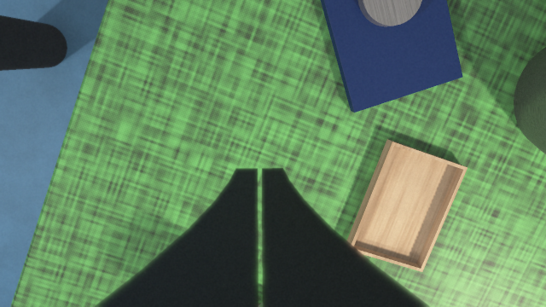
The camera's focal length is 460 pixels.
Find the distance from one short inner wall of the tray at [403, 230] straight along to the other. 0.077 m
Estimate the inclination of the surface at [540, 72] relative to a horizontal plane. 79°
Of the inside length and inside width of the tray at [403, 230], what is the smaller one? 0.054 m
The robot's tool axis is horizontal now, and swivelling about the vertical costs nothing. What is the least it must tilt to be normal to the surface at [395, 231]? 90°
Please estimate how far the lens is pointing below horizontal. 77°
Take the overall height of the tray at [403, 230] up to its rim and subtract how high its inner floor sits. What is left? 0.008 m
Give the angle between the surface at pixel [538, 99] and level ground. 81°
